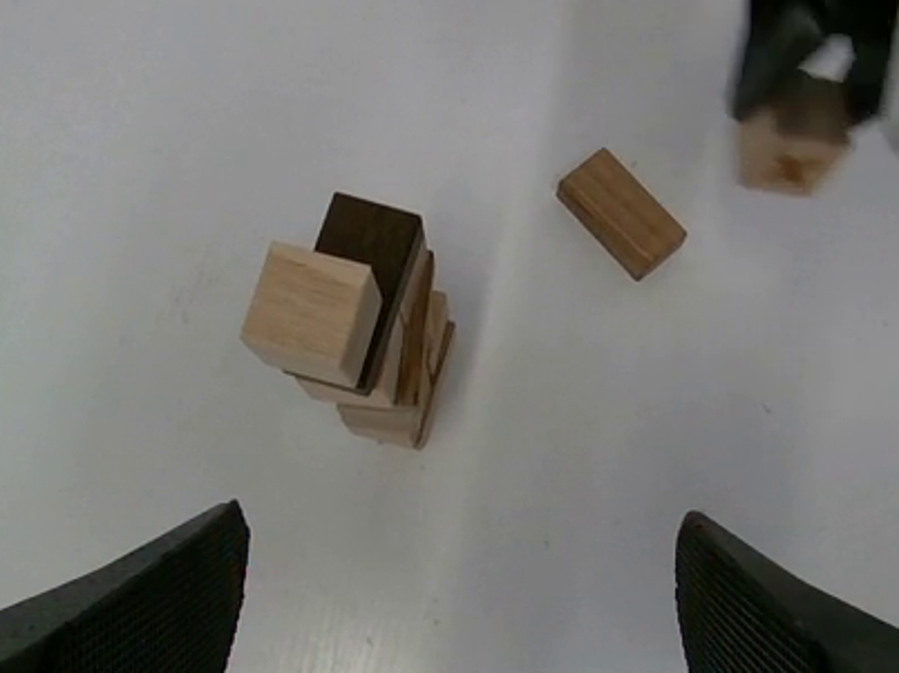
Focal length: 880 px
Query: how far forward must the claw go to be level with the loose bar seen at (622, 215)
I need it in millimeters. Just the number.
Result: 256
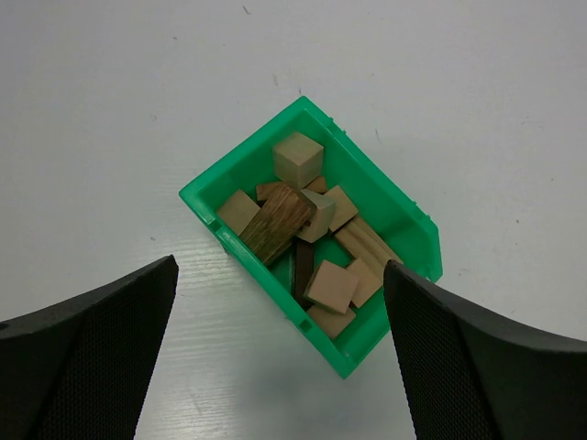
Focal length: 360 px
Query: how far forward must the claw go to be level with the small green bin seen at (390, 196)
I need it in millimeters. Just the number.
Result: 99
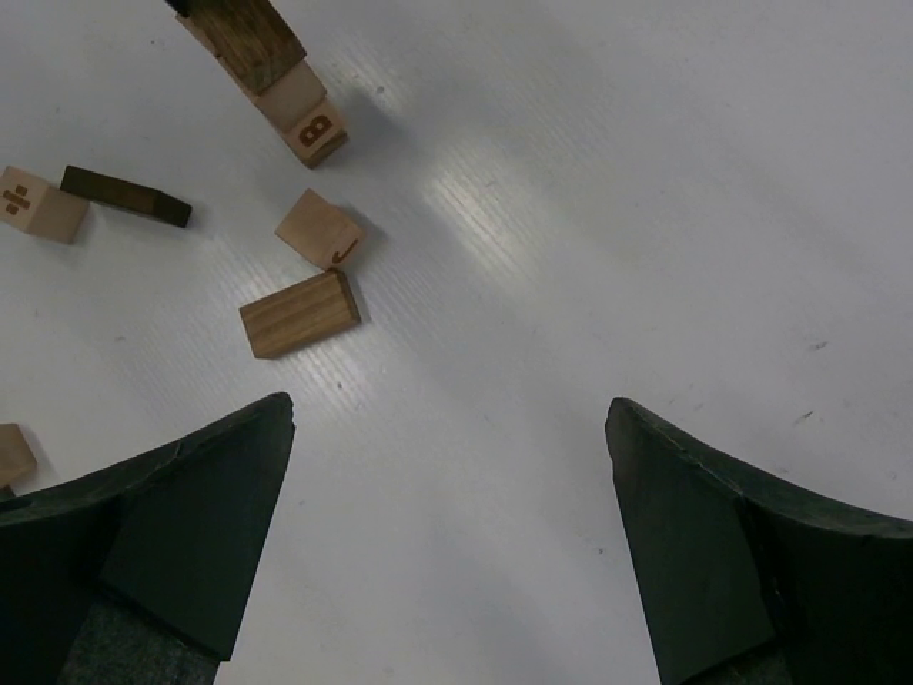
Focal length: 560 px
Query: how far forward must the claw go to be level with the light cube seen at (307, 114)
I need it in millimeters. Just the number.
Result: 178
